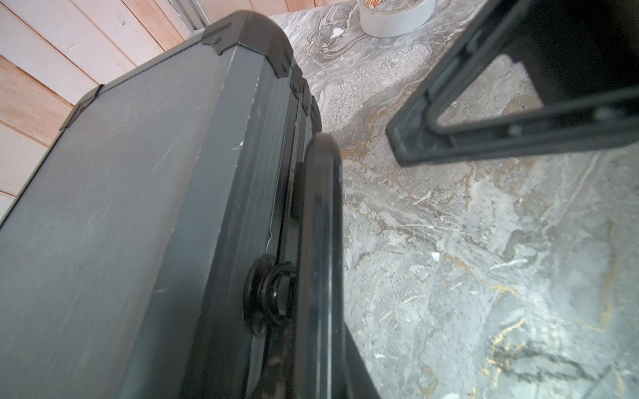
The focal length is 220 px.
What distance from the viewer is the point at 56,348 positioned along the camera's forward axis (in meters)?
0.083

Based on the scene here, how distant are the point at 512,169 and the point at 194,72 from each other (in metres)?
0.234

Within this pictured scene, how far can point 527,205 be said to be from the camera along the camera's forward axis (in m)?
0.162

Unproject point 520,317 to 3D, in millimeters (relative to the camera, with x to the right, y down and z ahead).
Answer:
(128, 66, 138)

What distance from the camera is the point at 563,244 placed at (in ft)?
0.484

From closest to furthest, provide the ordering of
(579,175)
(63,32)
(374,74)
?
(579,175) < (374,74) < (63,32)

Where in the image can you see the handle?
(319, 223)

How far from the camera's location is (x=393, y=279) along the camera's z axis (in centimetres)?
16.7

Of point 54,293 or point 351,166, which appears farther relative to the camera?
point 351,166

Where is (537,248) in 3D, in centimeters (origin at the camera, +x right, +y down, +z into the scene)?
(15.1, 2.8, 15.0)

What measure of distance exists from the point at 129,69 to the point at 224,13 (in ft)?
0.676

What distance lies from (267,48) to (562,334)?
0.229 meters

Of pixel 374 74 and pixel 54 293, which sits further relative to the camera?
pixel 374 74

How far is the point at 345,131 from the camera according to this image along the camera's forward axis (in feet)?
0.774

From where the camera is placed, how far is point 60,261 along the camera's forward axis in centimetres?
11.0

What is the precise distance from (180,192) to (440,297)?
168mm

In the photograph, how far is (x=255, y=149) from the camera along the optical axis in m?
0.103

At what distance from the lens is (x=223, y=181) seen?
88 millimetres
